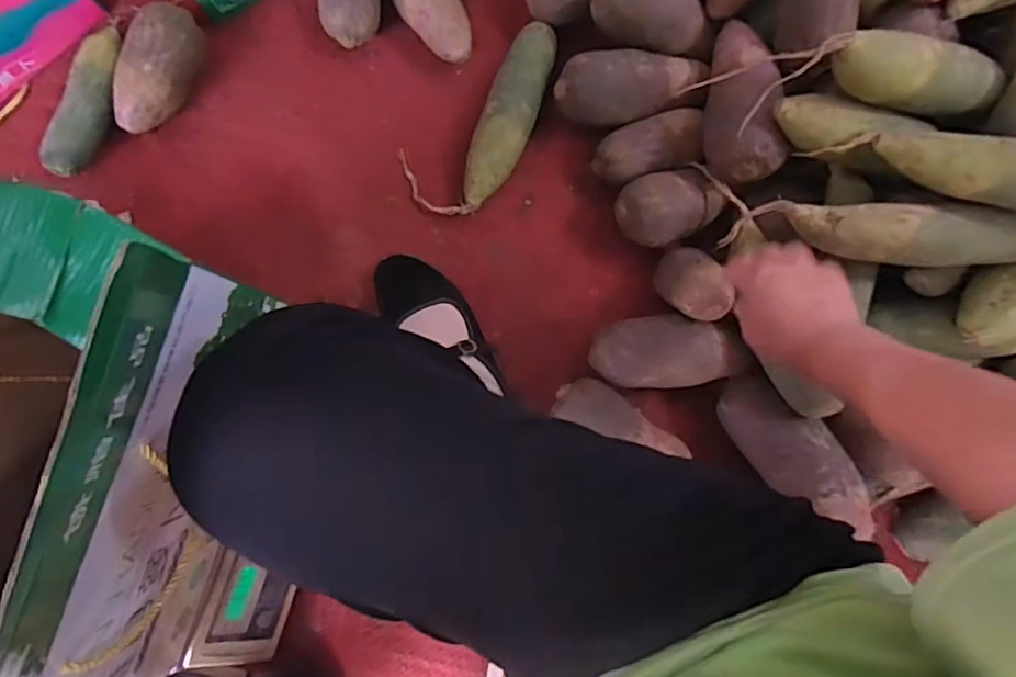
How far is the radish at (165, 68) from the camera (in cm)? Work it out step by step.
Opposite edges: (178, 5), (131, 134)
Actual size ≈ 15.4 cm
Size in pixels = √((178 - 131)² + (134 - 5)²) = 137 px
Focal length ≈ 620 px
Depth = focal length · actual size / size in pixels = 620 · 15.4 / 137 = 69.7 cm
